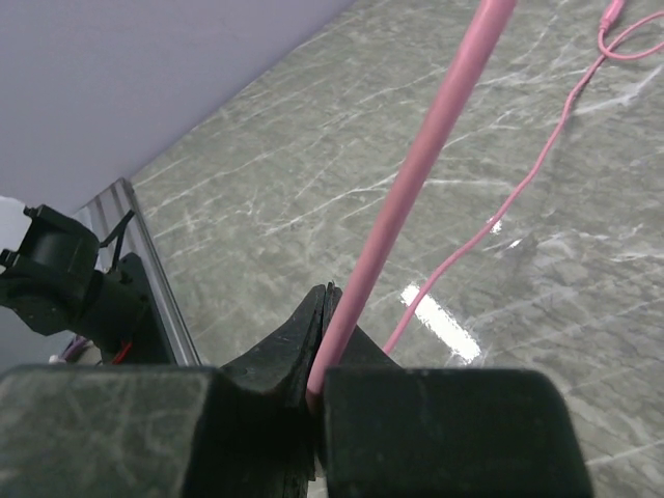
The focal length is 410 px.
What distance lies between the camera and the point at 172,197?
0.557 metres

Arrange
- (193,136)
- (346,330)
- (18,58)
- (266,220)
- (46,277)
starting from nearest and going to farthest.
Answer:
(346,330)
(46,277)
(266,220)
(18,58)
(193,136)

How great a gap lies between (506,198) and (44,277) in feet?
1.264

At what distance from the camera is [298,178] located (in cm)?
47.2

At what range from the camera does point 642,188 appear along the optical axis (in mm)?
306

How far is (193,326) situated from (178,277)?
75mm

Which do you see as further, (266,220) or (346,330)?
(266,220)

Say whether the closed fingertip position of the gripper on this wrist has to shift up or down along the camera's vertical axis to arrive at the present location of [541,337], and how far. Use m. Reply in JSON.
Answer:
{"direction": "down", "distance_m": 0.043}

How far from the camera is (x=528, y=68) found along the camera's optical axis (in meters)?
0.423

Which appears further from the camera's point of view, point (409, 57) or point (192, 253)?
point (409, 57)

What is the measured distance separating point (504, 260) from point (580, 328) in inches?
2.82

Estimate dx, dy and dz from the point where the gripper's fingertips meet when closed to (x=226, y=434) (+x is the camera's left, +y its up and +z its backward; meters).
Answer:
(0.005, 0.001, 0.112)

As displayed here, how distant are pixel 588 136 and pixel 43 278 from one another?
0.469 metres

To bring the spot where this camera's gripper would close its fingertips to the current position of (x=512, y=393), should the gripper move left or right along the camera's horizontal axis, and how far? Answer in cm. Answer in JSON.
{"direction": "right", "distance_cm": 1.9}

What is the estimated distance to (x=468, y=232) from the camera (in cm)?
34.4

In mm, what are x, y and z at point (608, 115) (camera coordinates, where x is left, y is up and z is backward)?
(-235, 115, -353)

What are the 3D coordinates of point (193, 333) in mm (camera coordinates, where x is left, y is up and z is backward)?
(145, -86, -404)

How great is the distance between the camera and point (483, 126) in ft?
1.323

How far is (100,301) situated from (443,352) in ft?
1.046

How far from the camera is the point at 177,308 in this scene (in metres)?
0.432

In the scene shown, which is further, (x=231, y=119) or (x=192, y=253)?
(x=231, y=119)

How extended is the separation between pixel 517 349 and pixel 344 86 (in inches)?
15.80

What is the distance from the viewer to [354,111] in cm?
50.2

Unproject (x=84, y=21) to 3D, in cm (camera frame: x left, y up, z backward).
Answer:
(32.3, 28.5, -51.1)

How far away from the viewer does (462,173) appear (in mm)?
381

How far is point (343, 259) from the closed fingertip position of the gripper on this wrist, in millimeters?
231

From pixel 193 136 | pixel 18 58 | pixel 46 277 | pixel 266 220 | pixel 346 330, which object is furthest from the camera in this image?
pixel 193 136
